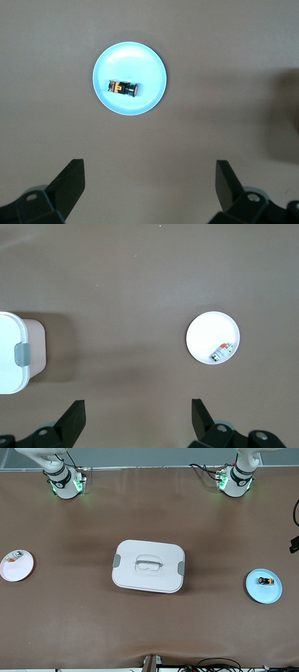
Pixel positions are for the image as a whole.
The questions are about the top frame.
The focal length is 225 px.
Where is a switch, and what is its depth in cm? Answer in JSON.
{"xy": [122, 88], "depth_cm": 54.3}
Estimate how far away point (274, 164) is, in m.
0.606
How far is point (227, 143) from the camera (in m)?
0.600
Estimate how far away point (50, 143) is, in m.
0.606
